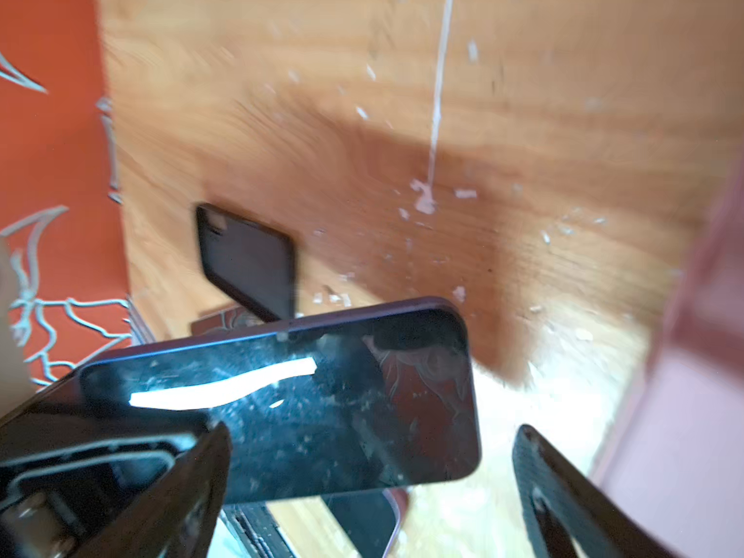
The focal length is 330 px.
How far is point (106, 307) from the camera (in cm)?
62.1
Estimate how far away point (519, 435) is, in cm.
9.2
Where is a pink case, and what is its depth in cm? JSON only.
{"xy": [725, 461], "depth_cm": 10.2}
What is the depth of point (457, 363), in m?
0.111
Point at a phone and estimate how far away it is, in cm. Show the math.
Location: (338, 394)
Edge pixels: (267, 324), (294, 497)
Span in the image = √((294 − 267)² + (497 − 324)²) = 175 px
Actual span ≈ 6.8 cm
Distance from the camera = focal length × actual span ÷ span in the image = 330 × 6.8 ÷ 175 = 12.8 cm
